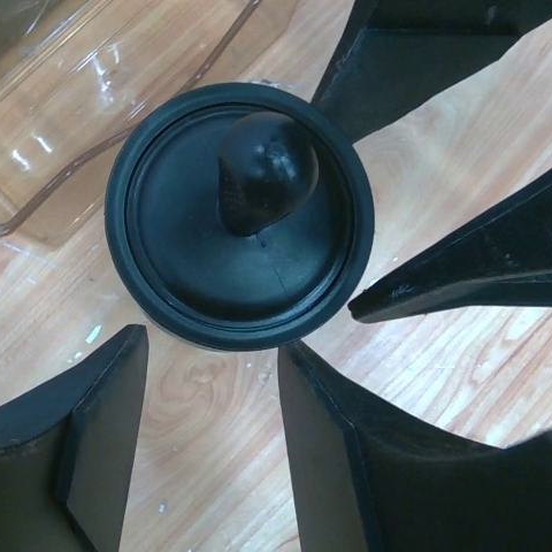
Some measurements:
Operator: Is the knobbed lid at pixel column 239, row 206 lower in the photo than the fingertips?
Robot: No
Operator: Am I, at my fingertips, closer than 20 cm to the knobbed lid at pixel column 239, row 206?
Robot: Yes
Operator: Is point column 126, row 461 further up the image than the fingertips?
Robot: No
